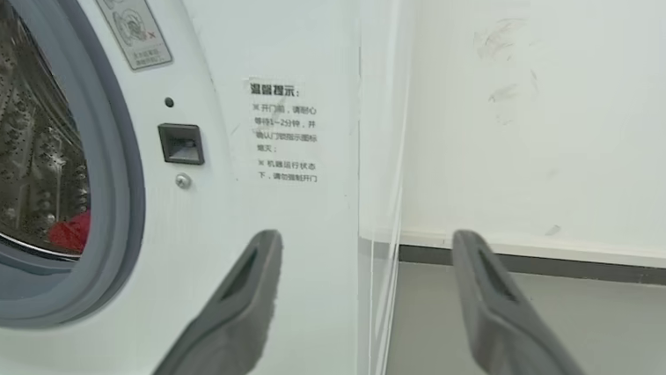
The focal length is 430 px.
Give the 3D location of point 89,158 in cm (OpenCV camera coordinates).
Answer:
(-14.0, -1.6, 25.7)

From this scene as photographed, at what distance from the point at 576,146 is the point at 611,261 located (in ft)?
0.837

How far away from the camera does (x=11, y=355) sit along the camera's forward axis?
379 millimetres

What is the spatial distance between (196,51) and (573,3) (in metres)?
0.664

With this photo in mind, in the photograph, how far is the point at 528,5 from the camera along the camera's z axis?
68.3 cm

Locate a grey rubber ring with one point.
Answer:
(116, 170)

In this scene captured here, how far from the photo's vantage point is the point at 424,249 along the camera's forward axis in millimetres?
916

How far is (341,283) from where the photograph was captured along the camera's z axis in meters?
0.239

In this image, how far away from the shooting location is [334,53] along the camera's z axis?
0.186m

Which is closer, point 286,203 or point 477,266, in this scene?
point 477,266

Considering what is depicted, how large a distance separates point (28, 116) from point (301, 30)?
0.656 m

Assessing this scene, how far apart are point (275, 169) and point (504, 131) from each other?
662 mm

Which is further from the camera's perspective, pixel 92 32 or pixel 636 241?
pixel 636 241

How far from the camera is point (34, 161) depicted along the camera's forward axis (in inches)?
25.71

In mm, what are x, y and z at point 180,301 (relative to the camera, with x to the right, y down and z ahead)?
(-105, 79, 299)

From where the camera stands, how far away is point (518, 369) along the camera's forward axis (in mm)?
72

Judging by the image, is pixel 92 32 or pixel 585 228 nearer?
pixel 92 32

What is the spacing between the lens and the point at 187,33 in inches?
8.45
